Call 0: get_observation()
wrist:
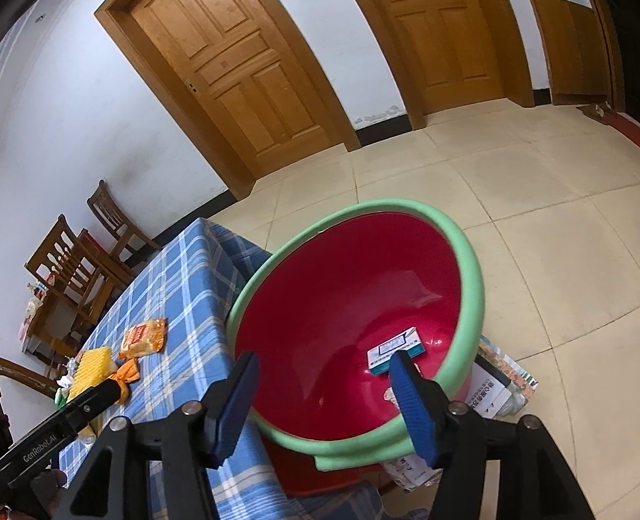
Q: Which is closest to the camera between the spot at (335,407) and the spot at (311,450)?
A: spot at (311,450)
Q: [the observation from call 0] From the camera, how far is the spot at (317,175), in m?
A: 1.62
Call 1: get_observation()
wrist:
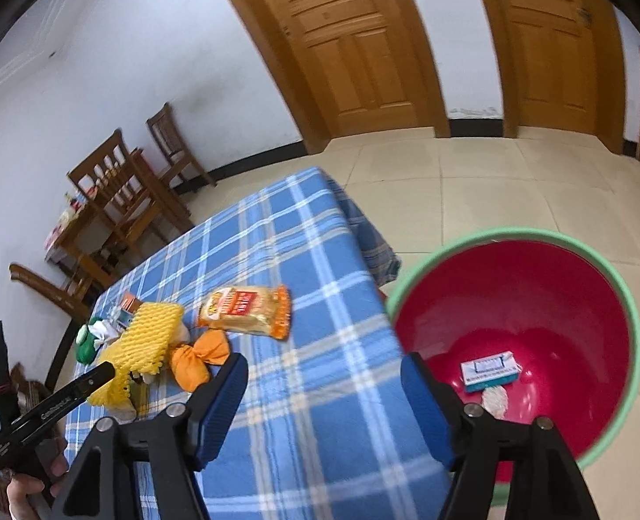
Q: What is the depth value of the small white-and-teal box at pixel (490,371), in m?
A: 0.32
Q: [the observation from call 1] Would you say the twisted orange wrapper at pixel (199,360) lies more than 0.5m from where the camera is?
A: No.
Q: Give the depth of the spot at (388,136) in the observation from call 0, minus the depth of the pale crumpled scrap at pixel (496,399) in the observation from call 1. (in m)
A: 1.28
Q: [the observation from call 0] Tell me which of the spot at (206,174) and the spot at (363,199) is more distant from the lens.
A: spot at (206,174)
